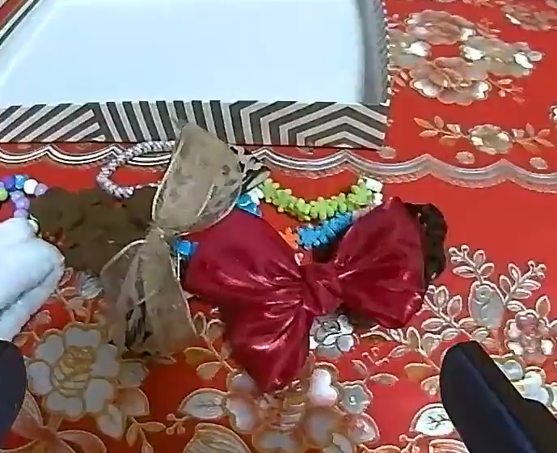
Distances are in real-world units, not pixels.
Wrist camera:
Prompt: I'm wondering how far pixel (136,425) is from pixel (398,398). Reply in plain English.
Response: Just about 120 mm.

Prompt: Let me know the depth of pixel (398,398). Reply in plain English.
Response: About 213 mm from the camera.

Prompt: Who's farther from the camera here, pixel (198,402) or pixel (320,240)? Reply in plain English.
Response: Pixel (320,240) is the more distant one.

Prompt: Estimate how far from the lens pixel (133,350) is. Reply in plain English.
Response: It's 215 mm away.

Prompt: Camera-to-pixel (128,396) range? Reply in plain English.
Response: Its depth is about 217 mm.

Prompt: Looking at this photo, what's the depth of pixel (136,425)? Reply in plain English.
Response: It's roughly 209 mm from the lens.

Prompt: Distance between pixel (198,402) and pixel (128,396) please
Reply in plain English.
Response: Just about 33 mm.

